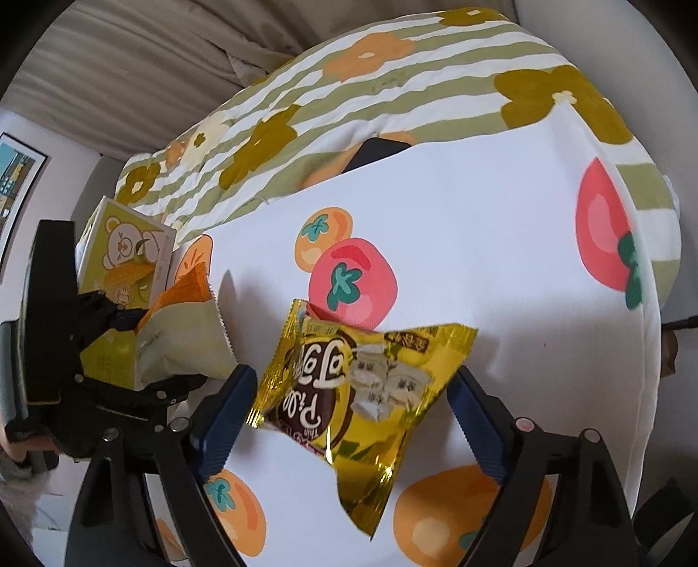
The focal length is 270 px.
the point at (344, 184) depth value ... 18.1 centimeters
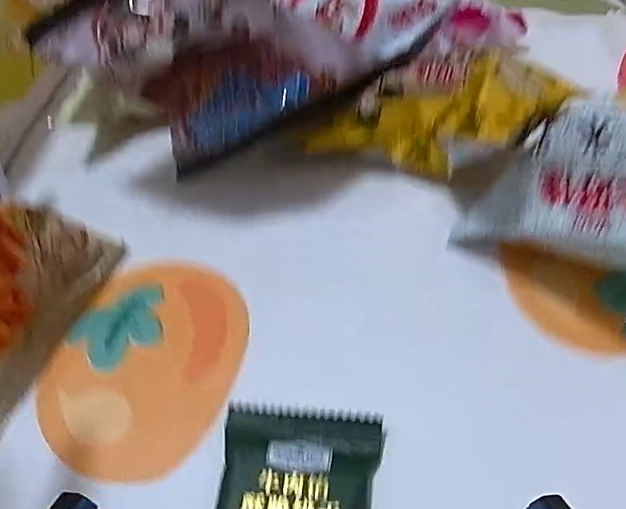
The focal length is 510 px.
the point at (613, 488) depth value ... 13.4 centimeters
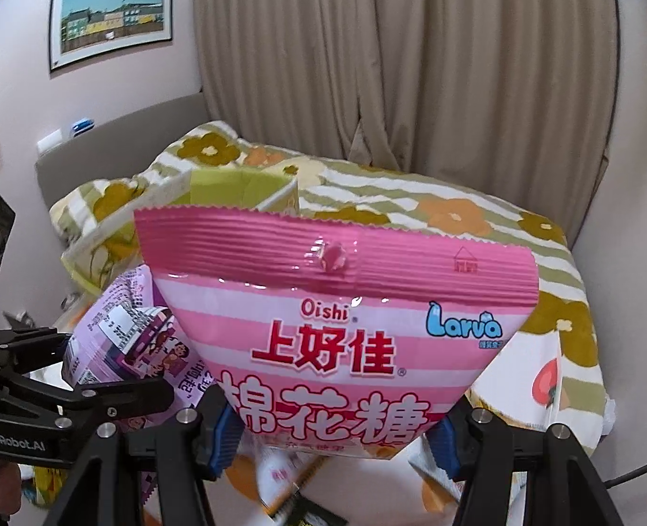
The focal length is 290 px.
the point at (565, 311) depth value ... 55.3 centimeters
